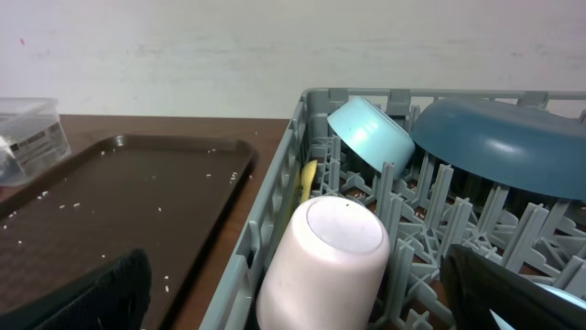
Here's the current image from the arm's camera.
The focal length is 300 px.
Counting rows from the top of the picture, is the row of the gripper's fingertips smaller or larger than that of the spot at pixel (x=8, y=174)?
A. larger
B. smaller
A
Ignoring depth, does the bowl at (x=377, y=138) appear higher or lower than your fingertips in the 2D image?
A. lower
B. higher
B
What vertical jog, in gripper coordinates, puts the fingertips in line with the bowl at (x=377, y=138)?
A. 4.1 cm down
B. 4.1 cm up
A
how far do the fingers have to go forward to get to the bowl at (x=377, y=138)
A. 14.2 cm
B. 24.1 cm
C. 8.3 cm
B
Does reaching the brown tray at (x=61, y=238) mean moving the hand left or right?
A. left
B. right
A
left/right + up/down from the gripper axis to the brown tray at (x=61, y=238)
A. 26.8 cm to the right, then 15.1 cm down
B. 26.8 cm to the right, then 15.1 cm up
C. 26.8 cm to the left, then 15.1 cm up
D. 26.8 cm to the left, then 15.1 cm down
D
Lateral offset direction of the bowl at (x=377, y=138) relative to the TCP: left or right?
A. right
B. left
A
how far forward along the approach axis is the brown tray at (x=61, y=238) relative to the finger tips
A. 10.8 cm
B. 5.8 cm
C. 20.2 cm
C
